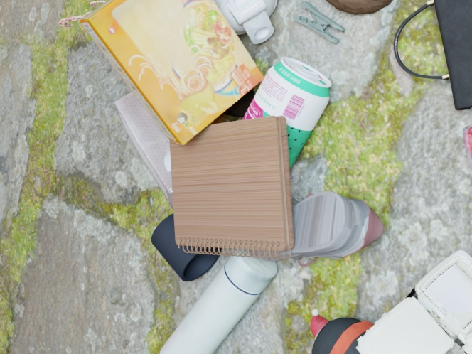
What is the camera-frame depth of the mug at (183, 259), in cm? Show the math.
Edges: (155, 227), (206, 272)
Physical size parallel to the image plane ≈ 10.0 cm
Size in the image = √((206 − 155)² + (272 − 227)²) = 68 px
Focal length ≈ 650 px
Depth = focal length × physical size ÷ size in the image = 650 × 10.0 ÷ 68 = 95.6 cm
